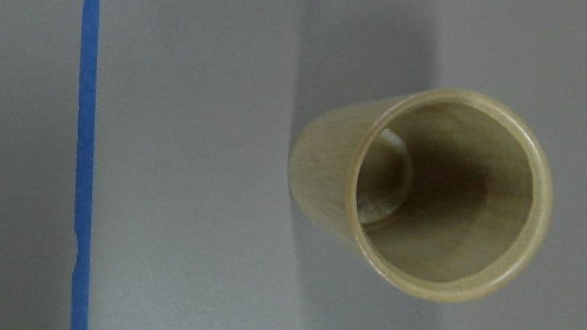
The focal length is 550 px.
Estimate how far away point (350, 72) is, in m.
0.342
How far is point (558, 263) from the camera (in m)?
0.349
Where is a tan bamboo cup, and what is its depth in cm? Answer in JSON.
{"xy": [426, 191], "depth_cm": 31.8}
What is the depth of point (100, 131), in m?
0.329
